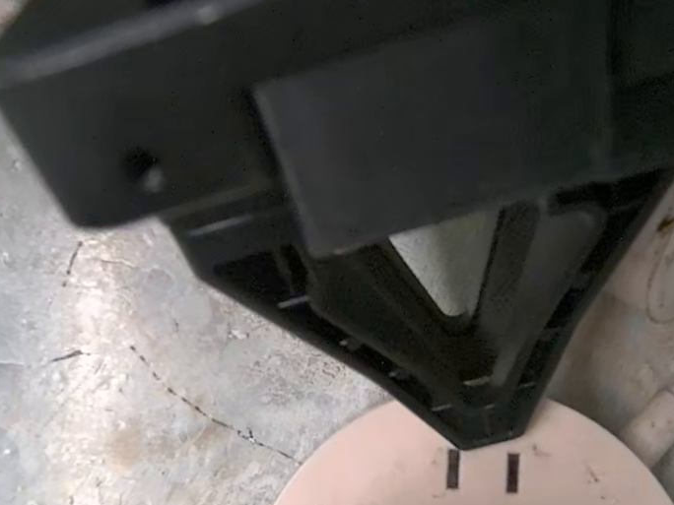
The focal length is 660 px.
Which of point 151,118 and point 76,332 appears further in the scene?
point 76,332

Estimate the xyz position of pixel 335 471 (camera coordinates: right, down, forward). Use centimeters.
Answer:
(0.0, 4.4, 13.6)

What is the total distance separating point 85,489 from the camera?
0.167 m

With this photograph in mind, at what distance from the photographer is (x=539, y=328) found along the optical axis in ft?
0.352

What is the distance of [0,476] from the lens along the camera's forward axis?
17.0cm

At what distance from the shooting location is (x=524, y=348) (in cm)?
11.2

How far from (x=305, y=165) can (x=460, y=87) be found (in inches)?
0.52

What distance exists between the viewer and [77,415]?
6.75 inches

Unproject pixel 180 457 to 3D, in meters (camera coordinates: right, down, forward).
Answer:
(-0.039, 0.050, 0.168)

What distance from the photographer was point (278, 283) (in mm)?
91

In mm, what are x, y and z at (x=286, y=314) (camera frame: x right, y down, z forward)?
(-7, 9, 96)

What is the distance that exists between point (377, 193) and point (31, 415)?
149 millimetres

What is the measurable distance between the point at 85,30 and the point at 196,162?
11 millimetres

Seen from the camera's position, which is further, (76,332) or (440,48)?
(76,332)

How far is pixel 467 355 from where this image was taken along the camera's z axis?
5.39 inches

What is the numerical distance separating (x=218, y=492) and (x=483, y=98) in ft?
0.452

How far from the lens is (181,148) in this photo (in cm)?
5.4

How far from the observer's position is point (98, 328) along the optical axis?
0.576ft

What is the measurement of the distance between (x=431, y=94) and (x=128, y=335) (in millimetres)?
140
